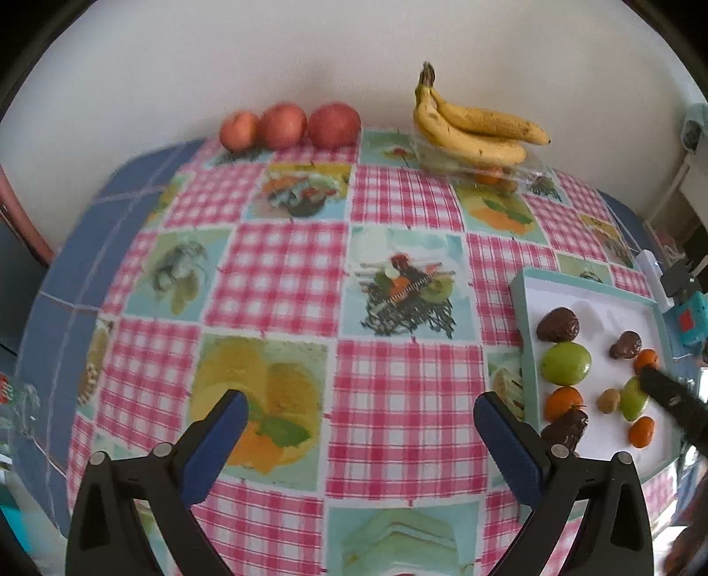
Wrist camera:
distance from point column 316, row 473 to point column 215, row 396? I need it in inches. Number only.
3.9
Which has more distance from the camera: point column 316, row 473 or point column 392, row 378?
point column 392, row 378
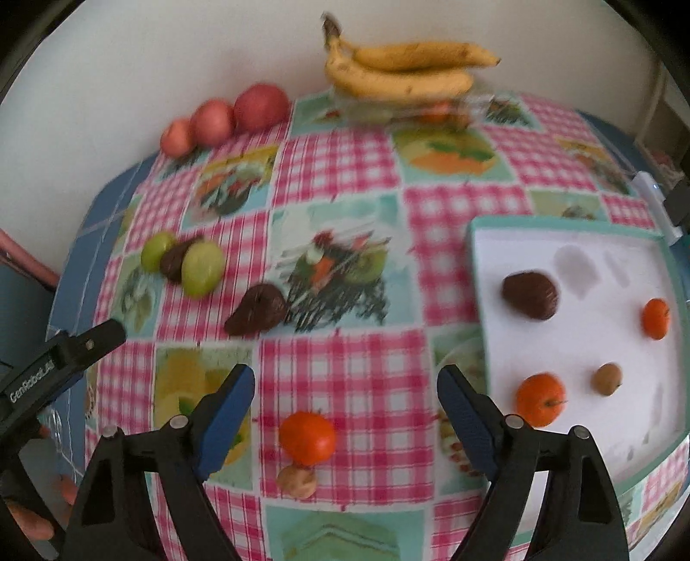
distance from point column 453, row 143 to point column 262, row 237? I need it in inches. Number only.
8.8
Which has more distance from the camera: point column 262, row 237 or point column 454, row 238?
point column 262, row 237
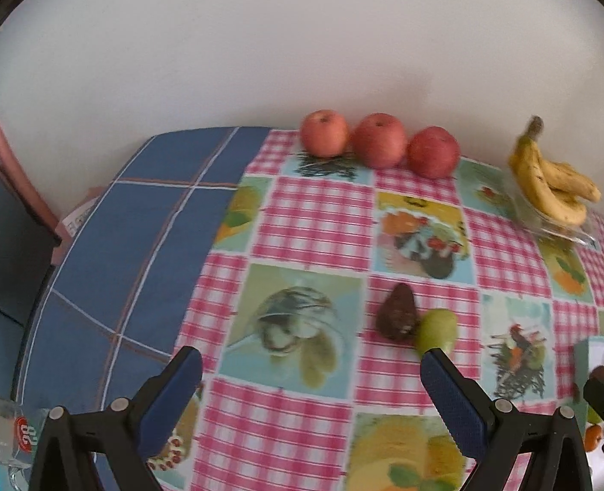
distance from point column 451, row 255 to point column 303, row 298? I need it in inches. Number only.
6.7
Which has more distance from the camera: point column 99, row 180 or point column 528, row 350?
point column 99, row 180
